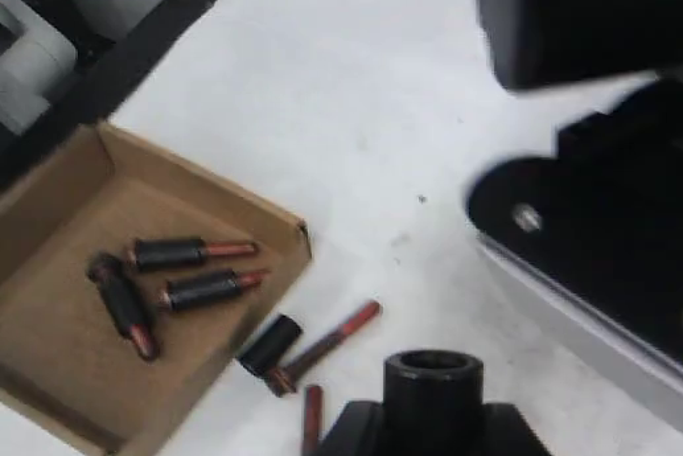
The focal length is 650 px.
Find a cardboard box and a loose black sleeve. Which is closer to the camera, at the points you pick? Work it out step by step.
Cardboard box: pixel (79, 235), depth: about 39.9 cm
Loose black sleeve: pixel (270, 344), depth: about 35.0 cm
Compare the depths: 35.0 < 39.9
Answer: loose black sleeve
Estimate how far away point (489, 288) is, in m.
0.38
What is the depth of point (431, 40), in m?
0.47
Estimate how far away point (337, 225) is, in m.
0.40
